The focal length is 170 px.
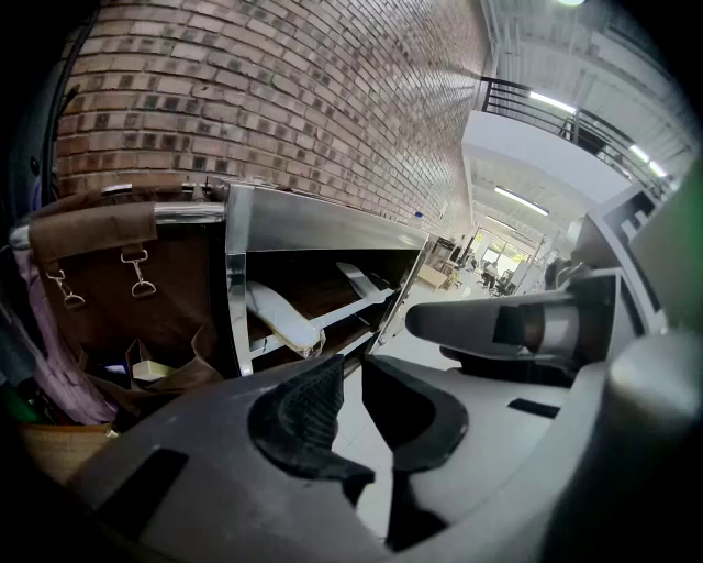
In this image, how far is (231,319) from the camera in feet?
0.679

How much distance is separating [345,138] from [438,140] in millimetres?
1302

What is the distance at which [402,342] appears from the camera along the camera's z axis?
1784 millimetres

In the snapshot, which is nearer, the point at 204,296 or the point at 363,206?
the point at 204,296

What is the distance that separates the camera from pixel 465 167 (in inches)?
91.14

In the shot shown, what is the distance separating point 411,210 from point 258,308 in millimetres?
1660

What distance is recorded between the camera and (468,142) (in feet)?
5.430

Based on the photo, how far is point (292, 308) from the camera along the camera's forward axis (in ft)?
1.406

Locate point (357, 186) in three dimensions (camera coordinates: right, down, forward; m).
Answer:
(0.027, -0.560, 0.920)

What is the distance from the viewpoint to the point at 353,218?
296 mm

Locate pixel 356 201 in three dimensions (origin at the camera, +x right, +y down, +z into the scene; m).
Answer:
(0.021, -0.490, 0.988)

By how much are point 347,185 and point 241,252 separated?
85.7 cm

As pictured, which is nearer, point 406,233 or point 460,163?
point 406,233

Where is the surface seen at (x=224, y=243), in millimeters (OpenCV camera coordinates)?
(-146, -41, 160)

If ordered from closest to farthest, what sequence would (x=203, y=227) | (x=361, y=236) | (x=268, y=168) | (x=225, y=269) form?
(x=203, y=227), (x=225, y=269), (x=361, y=236), (x=268, y=168)

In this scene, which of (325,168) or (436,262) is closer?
(325,168)

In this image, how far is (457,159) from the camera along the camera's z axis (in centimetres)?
188.4

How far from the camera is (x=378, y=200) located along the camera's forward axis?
44.61 inches

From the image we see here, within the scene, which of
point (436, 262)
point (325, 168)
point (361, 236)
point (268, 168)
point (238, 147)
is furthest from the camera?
point (436, 262)

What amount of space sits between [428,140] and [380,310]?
1551mm

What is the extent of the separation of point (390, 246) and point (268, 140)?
60.1 cm

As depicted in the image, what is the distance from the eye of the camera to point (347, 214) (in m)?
0.282

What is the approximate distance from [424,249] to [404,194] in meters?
0.852
